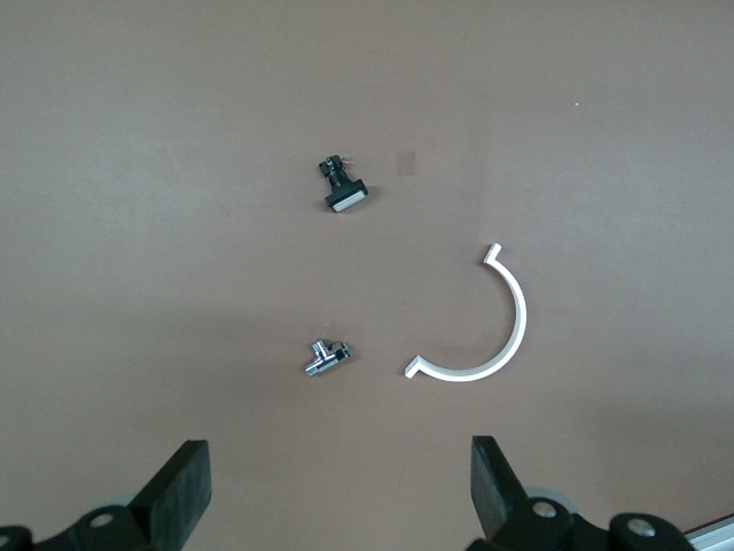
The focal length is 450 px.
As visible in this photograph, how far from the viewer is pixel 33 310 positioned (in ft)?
1.98

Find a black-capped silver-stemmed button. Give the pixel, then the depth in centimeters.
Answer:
(342, 193), 53.1 centimeters

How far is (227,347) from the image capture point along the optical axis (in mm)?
583

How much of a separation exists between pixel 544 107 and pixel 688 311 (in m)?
0.30

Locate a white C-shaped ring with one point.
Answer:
[513,344]

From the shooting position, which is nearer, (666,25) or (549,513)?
(549,513)

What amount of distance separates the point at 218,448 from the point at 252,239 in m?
0.28

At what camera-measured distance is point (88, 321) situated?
597 millimetres

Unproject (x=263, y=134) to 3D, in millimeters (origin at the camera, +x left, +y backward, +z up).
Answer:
(136, -562, 185)

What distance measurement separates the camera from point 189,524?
0.13 metres

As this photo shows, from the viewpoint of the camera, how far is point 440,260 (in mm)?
553

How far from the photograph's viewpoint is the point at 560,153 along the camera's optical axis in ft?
1.75

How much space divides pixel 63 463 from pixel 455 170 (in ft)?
2.17

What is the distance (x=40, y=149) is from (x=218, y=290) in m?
0.31

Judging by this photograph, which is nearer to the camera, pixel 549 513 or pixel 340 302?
pixel 549 513

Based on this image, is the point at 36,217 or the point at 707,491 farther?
the point at 36,217

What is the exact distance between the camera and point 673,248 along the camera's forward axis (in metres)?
0.53

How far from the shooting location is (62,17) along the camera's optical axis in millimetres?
575

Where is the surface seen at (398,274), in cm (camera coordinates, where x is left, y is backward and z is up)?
(-3.5, -55.8, 0.7)
